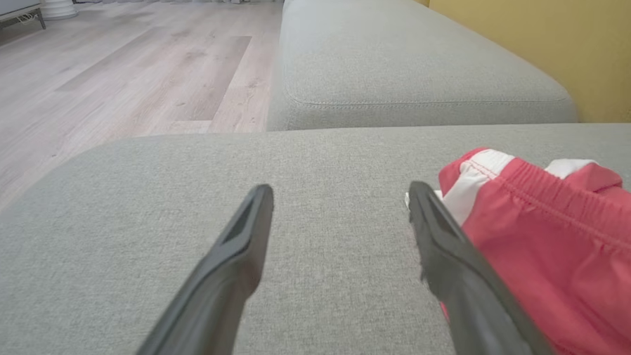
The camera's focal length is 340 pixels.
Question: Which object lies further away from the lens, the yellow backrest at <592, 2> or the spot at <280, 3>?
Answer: spot at <280, 3>

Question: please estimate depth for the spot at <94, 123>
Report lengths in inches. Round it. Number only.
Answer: 48

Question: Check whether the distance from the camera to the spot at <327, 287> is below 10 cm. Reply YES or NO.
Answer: NO.

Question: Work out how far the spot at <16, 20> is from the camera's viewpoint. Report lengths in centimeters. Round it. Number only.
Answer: 252

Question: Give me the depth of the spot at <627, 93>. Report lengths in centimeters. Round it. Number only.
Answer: 53

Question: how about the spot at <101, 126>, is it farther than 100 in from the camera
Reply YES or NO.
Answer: NO.

